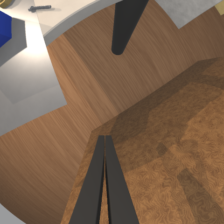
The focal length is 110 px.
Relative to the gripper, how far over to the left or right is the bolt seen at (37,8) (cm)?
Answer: Left: 10.0 centimeters.
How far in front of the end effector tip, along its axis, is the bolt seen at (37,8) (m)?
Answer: 0.051 meters.
